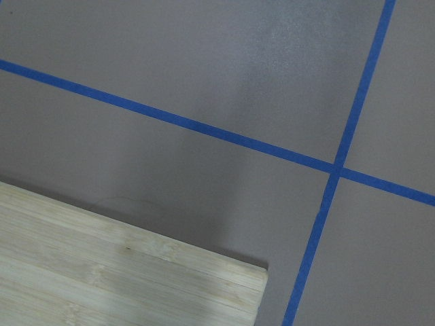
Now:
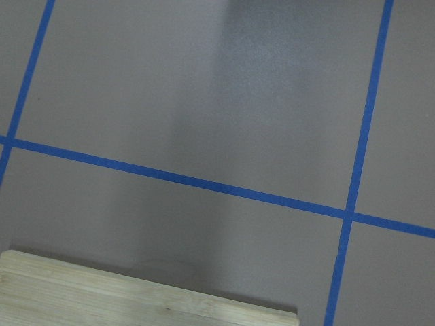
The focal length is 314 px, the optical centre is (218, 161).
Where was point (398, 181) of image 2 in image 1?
[397, 138]
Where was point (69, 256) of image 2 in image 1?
[31, 184]
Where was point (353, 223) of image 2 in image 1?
[341, 179]
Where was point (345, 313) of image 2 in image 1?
[320, 274]
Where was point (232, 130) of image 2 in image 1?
[219, 64]
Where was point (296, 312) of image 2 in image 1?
[266, 267]
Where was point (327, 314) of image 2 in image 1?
[300, 273]
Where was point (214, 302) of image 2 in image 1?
[178, 246]
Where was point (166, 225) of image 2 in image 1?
[136, 162]
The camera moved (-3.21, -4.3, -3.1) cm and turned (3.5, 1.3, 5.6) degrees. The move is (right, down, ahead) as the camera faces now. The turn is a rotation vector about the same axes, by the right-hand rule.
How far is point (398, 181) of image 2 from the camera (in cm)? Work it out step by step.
Same point in image 1: (397, 138)
Lens distortion: small
With the camera's turn undone = (397, 138) rotated by (-3.5, -1.3, -5.6) degrees = (385, 141)
Disparity in y = 141 − 181 = -40 px
Pixels from centre = 141 − 161 = -20 px
Depth = (focal length × move down − pixels from centre × move ahead) ÷ disparity = (314 × (-4.3) − (-20) × (-3.1)) ÷ (-40) = (-1350.2 − 62) ÷ (-40) = -1412.2 ÷ (-40) = 35.3 cm
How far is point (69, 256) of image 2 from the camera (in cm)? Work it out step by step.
Same point in image 1: (31, 184)
Lens distortion: small
With the camera's turn undone = (31, 184) rotated by (-3.5, -1.3, -5.6) degrees = (24, 223)
Disparity in x = 24 − 69 = -45 px
Pixels from centre = 24 − 218 = -194 px
Depth = (focal length × move right − pixels from centre × move ahead) ÷ disparity = (314 × (-3.21) − (-194) × (-3.1)) ÷ (-45) = (-1007.94 − 601.4) ÷ (-45) = -1609.34 ÷ (-45) = 35.8 cm
